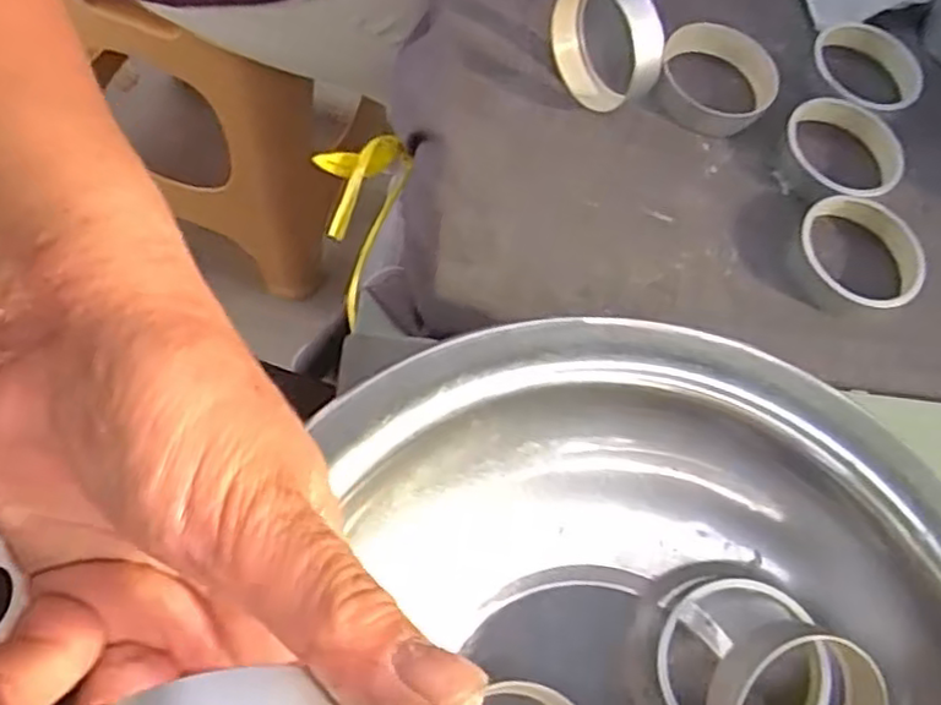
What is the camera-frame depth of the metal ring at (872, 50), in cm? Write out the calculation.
Opposite edges: (814, 41), (922, 89)
Physical size across the line of sight ≈ 6.8 cm
Size in pixels = √((922 - 814)² + (89 - 41)²) = 118 px
Focal length ≈ 800 px
Depth = focal length × physical size / size in pixels = 800 × 6.8 / 118 = 46.1 cm
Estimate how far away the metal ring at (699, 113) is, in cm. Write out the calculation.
Opposite edges: (659, 80), (779, 79)
Physical size across the line of sight ≈ 6.6 cm
Size in pixels = √((779 - 659)² + (80 - 79)²) = 120 px
Depth = focal length × physical size / size in pixels = 800 × 6.6 / 120 = 44.0 cm
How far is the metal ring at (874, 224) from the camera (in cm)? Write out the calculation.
Opposite edges: (791, 253), (924, 252)
Physical size across the line of sight ≈ 6.7 cm
Size in pixels = √((924 - 791)² + (253 - 252)²) = 133 px
Depth = focal length × physical size / size in pixels = 800 × 6.7 / 133 = 40.3 cm
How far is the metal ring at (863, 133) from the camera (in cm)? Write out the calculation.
Opposite edges: (782, 155), (904, 155)
Physical size across the line of sight ≈ 6.5 cm
Size in pixels = 904 - 782 = 122 px
Depth = focal length × physical size / size in pixels = 800 × 6.5 / 122 = 42.6 cm
